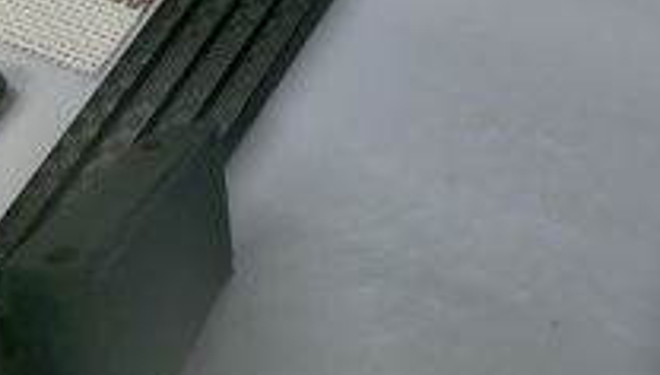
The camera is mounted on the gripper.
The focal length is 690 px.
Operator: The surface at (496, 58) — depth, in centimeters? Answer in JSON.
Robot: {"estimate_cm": 11.6}
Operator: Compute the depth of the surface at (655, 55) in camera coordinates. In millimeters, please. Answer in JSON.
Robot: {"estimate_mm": 112}
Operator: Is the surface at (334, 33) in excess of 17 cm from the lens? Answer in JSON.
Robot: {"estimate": false}
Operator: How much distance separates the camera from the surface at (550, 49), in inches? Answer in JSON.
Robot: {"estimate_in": 4.5}
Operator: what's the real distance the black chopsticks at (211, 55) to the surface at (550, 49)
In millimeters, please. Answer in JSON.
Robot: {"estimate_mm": 58}
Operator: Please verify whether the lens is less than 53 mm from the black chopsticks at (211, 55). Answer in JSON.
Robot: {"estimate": false}
